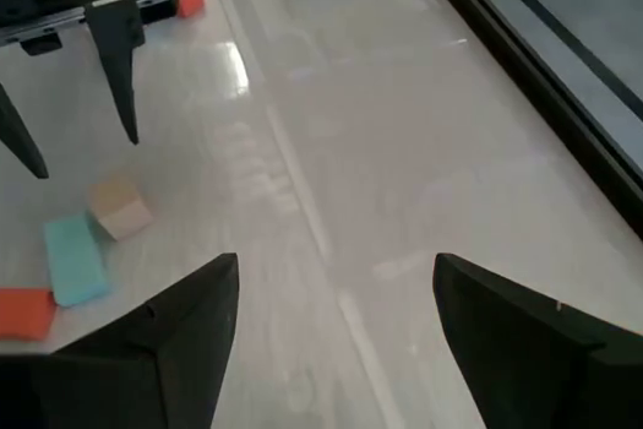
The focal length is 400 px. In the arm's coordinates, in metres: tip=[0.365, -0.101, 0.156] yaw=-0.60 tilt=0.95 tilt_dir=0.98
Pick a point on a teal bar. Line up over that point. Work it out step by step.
Teal bar: at (76, 260)
Going straight down, the gripper lands at: (312, 383)
Offset right in the image ≈ -0.157 m
Offset up in the image ≈ 0.071 m
Image right, in the arm's axes = (cos(yaw), sin(yaw)) = (cos(-0.60), sin(-0.60)) = (0.825, -0.565)
Image up, in the arm's axes = (-sin(yaw), cos(yaw)) = (0.565, 0.825)
Move = offset right × image right + offset up × image up = -0.157 × (0.825, -0.565) + 0.071 × (0.565, 0.825) = (-0.089, 0.147) m
Target = tip + move = (0.365, -0.101) + (-0.089, 0.147) = (0.276, 0.046) m
Distance to move = √((-0.089)² + 0.147²) = 0.172 m
Lined up before the move (within 0.02 m)? 0.172 ≥ 0.02, so no
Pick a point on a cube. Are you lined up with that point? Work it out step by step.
Cube: at (118, 211)
Going straight down, the gripper lands at: (312, 383)
Offset right in the image ≈ -0.130 m
Offset up in the image ≈ 0.099 m
Image right, in the arm's axes = (cos(yaw), sin(yaw)) = (cos(-0.60), sin(-0.60)) = (0.825, -0.565)
Image up, in the arm's axes = (-sin(yaw), cos(yaw)) = (0.565, 0.825)
Move = offset right × image right + offset up × image up = -0.130 × (0.825, -0.565) + 0.099 × (0.565, 0.825) = (-0.051, 0.155) m
Target = tip + move = (0.365, -0.101) + (-0.051, 0.155) = (0.314, 0.054) m
Distance to move = √((-0.051)² + 0.155²) = 0.163 m
Lined up (within 0.02 m)? 0.163 ≥ 0.02, so no
